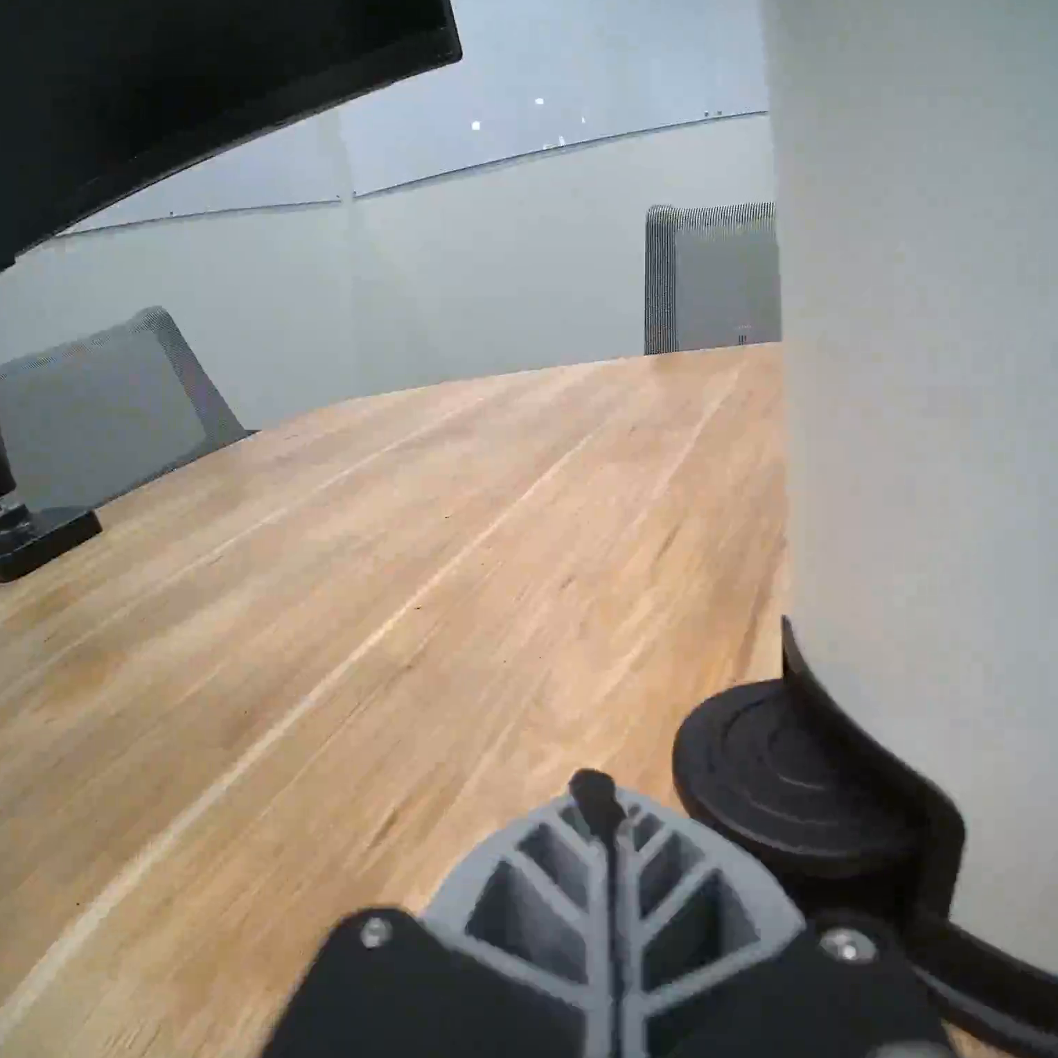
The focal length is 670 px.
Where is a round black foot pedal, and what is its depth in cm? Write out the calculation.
Location: (761, 774)
Edge pixels: (695, 708), (909, 914)
Size in the image = √((909 - 695)² + (914 - 708)²) = 297 px
Real size ≈ 6.1 cm
Distance = focal length · real size / size in the image = 670 · 6.1 / 297 = 13.8 cm
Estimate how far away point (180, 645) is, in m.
0.312
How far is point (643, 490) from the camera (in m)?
0.396
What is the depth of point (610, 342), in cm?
261.4
